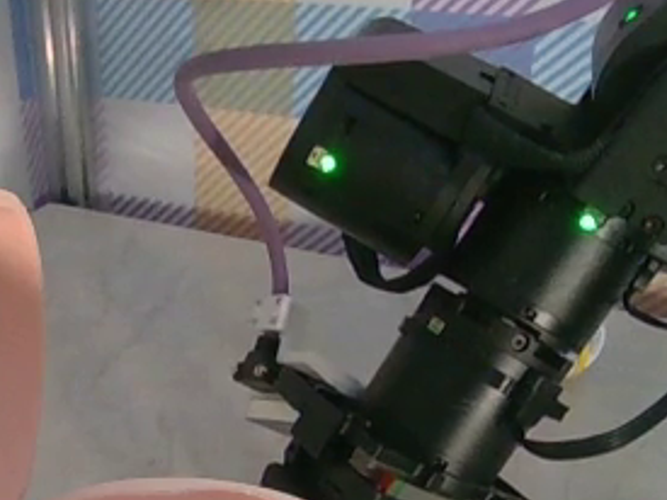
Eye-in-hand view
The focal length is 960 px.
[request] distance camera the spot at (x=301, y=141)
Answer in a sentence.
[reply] The depth is 13.0 inches.
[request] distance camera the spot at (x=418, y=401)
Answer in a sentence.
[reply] The depth is 13.1 inches.
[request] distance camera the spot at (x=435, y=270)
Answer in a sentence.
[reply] The depth is 13.7 inches.
